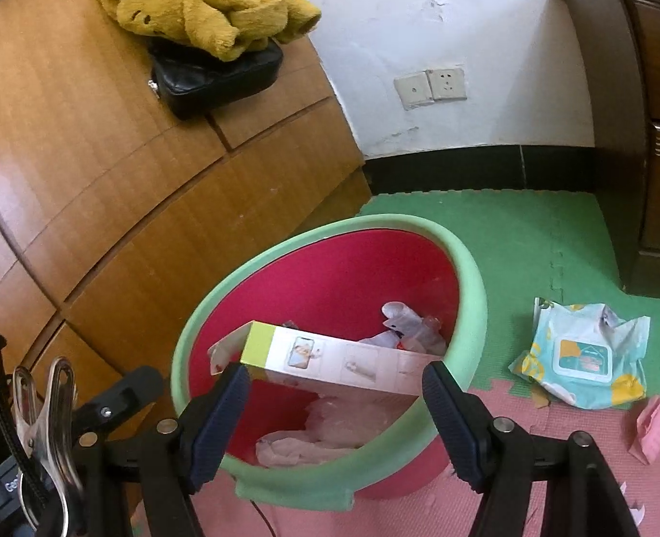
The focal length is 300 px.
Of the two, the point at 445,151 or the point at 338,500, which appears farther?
the point at 445,151

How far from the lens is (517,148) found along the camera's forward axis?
588 millimetres

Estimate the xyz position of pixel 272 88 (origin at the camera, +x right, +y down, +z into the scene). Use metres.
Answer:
(-0.130, -0.403, 0.566)

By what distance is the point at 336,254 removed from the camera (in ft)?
1.030

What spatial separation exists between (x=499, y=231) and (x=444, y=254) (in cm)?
46.5

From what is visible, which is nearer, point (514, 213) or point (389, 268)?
point (389, 268)

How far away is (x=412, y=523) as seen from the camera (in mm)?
239

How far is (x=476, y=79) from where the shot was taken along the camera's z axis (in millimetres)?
533

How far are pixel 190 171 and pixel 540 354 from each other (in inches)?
23.57

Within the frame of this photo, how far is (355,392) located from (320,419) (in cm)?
5.2

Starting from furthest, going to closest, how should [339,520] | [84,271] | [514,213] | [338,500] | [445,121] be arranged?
1. [445,121]
2. [514,213]
3. [84,271]
4. [339,520]
5. [338,500]

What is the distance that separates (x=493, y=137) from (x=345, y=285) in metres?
0.596

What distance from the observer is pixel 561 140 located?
498mm

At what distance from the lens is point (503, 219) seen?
58.9cm

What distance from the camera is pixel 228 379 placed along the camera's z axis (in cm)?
9.8

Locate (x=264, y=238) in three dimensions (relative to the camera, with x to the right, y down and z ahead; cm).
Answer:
(-13.3, -6.1, 59.3)

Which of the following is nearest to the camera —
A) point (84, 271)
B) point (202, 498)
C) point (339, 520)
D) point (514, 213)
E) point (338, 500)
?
point (338, 500)

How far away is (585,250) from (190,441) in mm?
642

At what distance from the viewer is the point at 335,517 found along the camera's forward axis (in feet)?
0.912

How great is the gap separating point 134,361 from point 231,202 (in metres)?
0.331

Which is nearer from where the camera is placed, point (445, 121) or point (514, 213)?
point (514, 213)

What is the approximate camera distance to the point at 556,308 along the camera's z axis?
0.313 meters

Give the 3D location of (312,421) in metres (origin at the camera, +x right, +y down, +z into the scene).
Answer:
(-0.017, 0.145, 0.255)
